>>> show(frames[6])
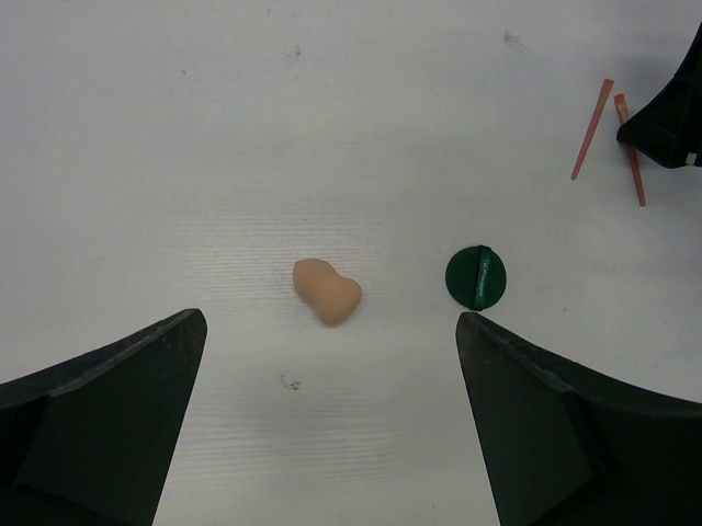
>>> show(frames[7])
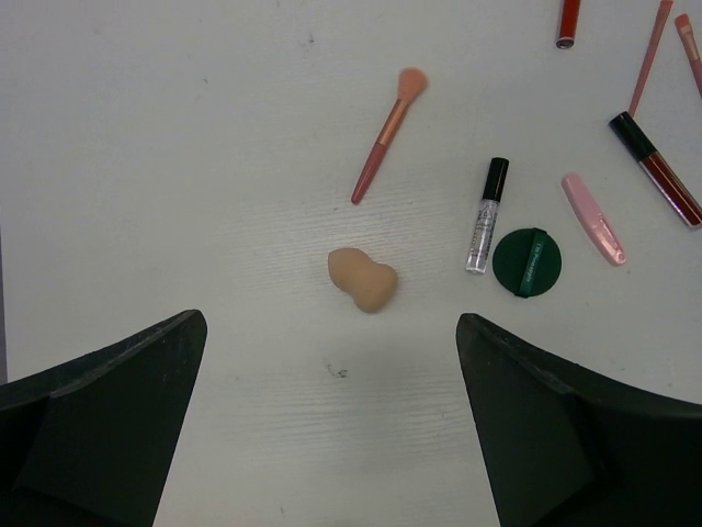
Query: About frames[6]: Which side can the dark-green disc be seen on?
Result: Right.
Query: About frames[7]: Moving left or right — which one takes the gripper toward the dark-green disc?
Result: Right.
